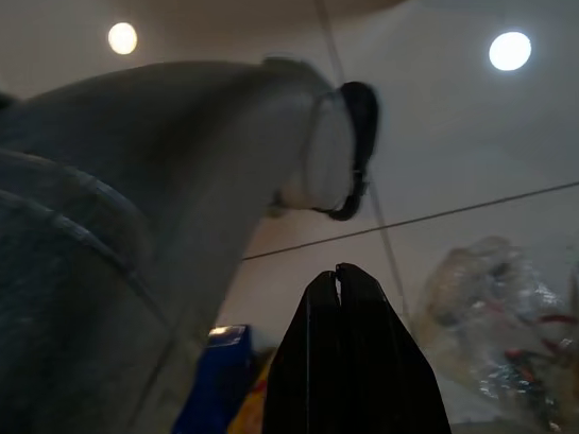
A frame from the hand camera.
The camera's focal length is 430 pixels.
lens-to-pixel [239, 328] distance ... 28.4 inches
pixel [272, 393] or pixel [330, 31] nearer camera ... pixel [272, 393]
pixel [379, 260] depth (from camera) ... 25.6 inches
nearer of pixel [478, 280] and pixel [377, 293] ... pixel [377, 293]
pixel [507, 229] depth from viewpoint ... 22.5 inches
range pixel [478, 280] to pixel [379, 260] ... 5.6 inches
